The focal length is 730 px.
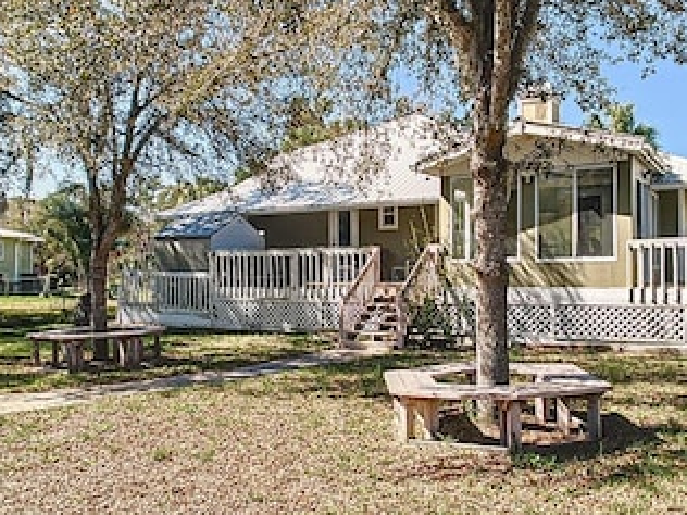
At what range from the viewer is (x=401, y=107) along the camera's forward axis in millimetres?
10213

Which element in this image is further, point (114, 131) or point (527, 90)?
point (114, 131)

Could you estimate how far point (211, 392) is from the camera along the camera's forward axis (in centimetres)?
1003

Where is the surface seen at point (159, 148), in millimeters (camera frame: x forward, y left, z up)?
(13496, 3326, 1985)

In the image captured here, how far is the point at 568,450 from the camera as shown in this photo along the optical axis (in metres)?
6.30

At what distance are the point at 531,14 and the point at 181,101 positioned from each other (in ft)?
14.3

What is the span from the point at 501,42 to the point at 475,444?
3642 mm

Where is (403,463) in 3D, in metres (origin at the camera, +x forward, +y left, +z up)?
(6.09, -0.51, -1.72)

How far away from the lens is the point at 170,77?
9.90 meters

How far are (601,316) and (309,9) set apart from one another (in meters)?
9.59

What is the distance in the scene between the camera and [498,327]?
6.95 metres

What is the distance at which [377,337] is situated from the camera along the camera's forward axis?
592 inches

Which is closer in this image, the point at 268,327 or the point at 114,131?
the point at 114,131

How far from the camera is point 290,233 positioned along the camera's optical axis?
20.8 m

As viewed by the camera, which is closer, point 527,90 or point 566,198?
point 527,90

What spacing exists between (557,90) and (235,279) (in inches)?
438

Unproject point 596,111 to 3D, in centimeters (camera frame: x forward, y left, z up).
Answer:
(1060, -374, 214)

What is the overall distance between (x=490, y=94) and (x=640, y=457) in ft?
11.7

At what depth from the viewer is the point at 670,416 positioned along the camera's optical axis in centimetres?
752

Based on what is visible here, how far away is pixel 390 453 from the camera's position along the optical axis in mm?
6436

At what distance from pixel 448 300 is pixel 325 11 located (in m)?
8.76

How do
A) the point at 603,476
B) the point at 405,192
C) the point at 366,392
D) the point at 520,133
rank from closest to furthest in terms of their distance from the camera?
the point at 603,476 < the point at 366,392 < the point at 520,133 < the point at 405,192

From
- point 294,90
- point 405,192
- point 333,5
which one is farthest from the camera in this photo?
point 405,192
